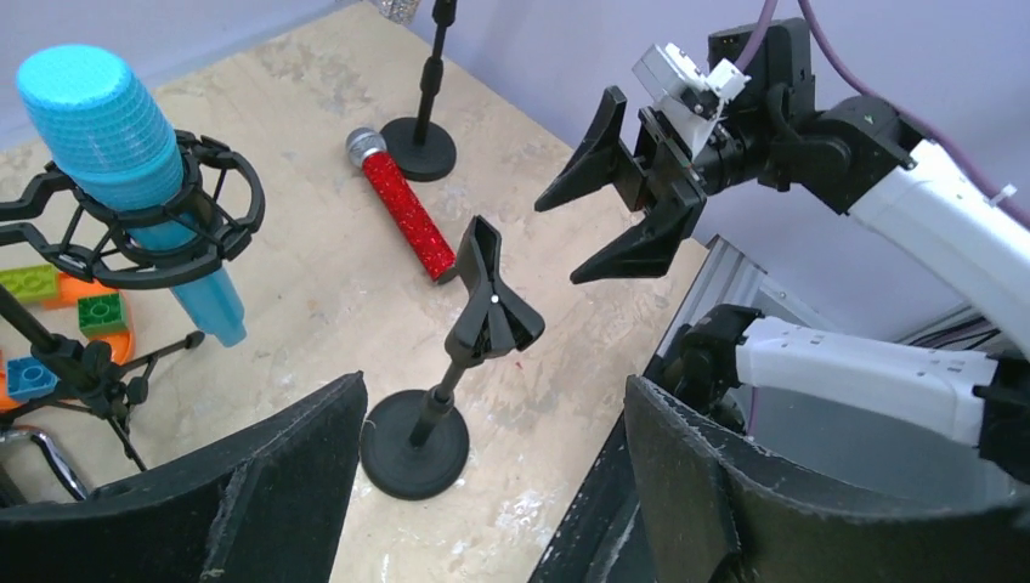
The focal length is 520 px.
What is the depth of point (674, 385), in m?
0.61
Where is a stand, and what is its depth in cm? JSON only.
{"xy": [419, 142], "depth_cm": 71.0}
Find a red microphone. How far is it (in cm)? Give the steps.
Pixel: (366, 145)
Edge pixels: (354, 131), (451, 277)
Size in pixels = sqrt((451 - 354)**2 + (277 - 131)**2) = 175 px
True size ~ 22.4 cm
Depth = focal length * true size / size in pixels = 520 * 22.4 / 175 = 66.6 cm
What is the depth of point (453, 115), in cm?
79.0
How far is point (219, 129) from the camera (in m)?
0.65
